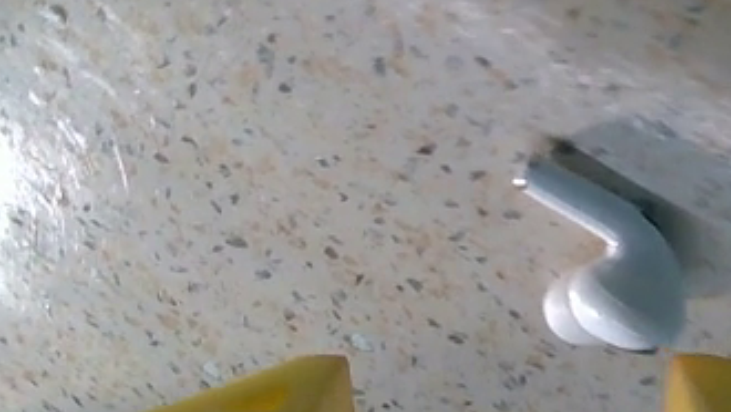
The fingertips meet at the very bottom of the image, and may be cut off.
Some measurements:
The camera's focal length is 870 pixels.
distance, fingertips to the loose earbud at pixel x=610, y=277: 3.7cm
